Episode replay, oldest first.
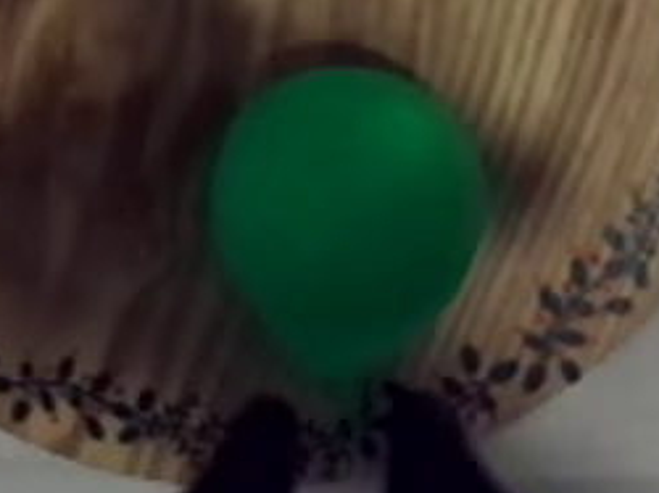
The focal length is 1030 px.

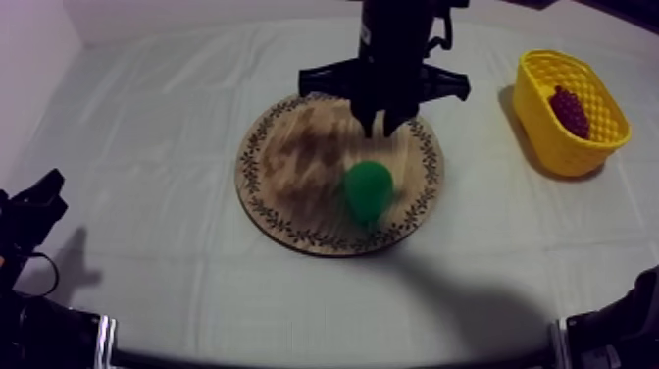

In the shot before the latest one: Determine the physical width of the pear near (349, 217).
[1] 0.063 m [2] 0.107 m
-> [1]
